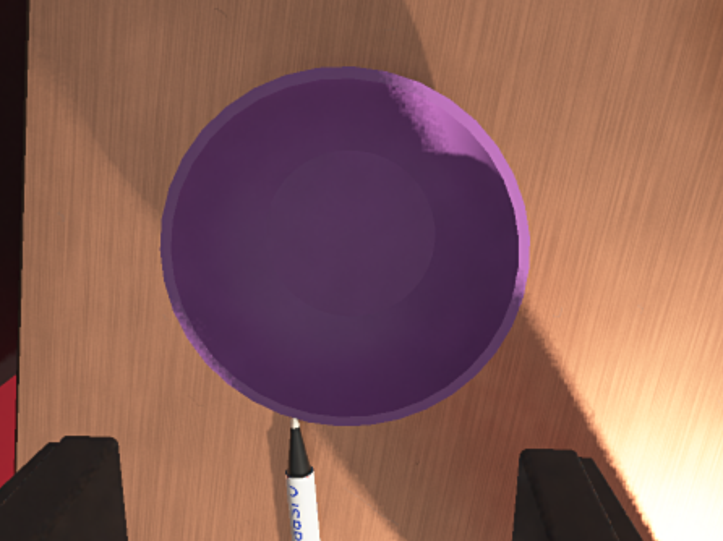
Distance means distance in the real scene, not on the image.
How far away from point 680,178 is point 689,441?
0.308ft

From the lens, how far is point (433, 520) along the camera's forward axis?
0.245m

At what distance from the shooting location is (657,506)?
24.1 centimetres

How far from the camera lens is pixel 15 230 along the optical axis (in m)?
0.716

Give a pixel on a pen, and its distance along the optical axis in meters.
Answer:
(302, 509), 0.234 meters

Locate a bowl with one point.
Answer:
(344,247)

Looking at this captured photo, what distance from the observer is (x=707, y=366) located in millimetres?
227

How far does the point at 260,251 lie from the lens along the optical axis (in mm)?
216

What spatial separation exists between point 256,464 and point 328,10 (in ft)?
0.509

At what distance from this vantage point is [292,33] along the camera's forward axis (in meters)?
0.203

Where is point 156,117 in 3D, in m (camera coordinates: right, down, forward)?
(-0.064, -0.048, 0.211)

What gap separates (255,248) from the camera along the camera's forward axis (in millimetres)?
215

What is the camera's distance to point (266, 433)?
0.781ft

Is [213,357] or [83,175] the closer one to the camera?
[213,357]

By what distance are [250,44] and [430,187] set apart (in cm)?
7.0

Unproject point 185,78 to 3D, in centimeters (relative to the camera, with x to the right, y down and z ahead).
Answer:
(-5.4, -5.9, 20.8)

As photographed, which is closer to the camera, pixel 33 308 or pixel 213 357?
pixel 213 357

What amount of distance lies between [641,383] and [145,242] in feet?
0.572
